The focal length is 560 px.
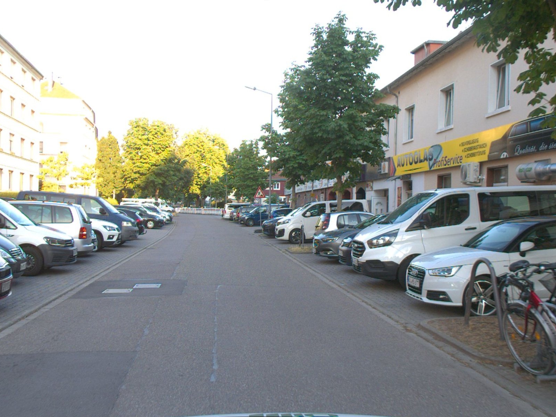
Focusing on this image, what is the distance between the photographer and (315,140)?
2239cm

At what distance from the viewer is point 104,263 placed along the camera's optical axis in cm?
1651

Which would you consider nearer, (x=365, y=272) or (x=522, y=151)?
(x=365, y=272)

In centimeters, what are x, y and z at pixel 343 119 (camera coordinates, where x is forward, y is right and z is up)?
(2092, 243, 317)

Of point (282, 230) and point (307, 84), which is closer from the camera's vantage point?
point (307, 84)

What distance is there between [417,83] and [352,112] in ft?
28.4

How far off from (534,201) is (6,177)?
147ft

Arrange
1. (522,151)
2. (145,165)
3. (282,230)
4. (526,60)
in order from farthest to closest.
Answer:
(145,165) > (282,230) > (522,151) > (526,60)

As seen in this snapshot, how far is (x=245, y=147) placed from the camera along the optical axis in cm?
5954

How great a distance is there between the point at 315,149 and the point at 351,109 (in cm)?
198

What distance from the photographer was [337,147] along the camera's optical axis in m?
20.1

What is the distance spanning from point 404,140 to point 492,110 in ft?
29.1

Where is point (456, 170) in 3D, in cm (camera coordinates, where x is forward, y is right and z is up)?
(2263, 715, 144)

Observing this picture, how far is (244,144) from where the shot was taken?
71.9m

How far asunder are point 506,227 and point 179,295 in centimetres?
579

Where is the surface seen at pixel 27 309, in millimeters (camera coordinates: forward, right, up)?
(8817, -3967, -1526)

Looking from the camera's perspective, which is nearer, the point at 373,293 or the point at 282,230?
the point at 373,293

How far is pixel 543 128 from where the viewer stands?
772 cm

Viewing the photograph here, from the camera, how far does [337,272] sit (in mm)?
14951

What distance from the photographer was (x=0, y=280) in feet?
25.9

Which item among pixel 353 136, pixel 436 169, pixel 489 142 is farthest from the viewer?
pixel 436 169

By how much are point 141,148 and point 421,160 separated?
106 ft

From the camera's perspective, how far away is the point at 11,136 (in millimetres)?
47685
